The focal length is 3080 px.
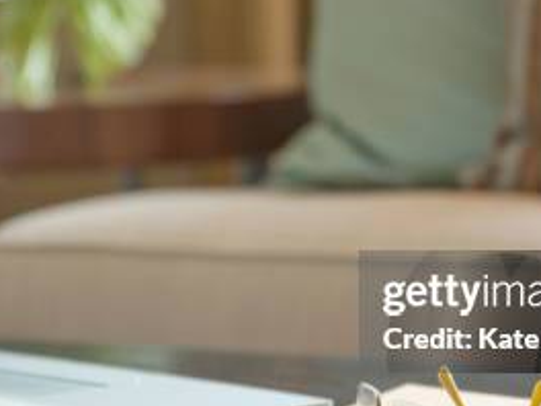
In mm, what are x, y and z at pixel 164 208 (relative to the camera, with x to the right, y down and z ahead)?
(-106, 5, 3082)

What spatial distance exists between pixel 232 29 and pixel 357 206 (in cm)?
199

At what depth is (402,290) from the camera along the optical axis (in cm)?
135

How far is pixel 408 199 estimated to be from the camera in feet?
9.90

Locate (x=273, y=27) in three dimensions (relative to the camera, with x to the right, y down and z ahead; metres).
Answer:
(0.00, -0.28, 4.88)

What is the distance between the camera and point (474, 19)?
3.29 metres

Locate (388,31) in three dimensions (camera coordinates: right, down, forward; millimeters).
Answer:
(127, -184, 3308)

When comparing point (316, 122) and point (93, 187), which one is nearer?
point (316, 122)

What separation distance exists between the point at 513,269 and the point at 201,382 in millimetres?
265

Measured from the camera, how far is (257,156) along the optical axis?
356 cm

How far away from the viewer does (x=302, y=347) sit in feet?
9.01

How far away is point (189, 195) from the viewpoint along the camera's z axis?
3.21 m

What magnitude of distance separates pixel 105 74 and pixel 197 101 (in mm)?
326

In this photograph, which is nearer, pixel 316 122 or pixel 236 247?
pixel 236 247

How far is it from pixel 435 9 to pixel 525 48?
0.20 meters

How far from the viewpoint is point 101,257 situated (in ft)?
9.75

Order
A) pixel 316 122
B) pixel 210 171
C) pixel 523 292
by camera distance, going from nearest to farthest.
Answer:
pixel 523 292
pixel 316 122
pixel 210 171

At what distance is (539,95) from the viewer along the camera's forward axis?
310 centimetres

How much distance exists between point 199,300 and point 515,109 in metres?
0.46

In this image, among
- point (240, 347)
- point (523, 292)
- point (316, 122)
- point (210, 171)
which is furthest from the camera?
point (210, 171)

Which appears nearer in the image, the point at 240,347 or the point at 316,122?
the point at 240,347

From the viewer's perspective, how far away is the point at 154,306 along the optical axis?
114 inches

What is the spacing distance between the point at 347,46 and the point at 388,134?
13 centimetres
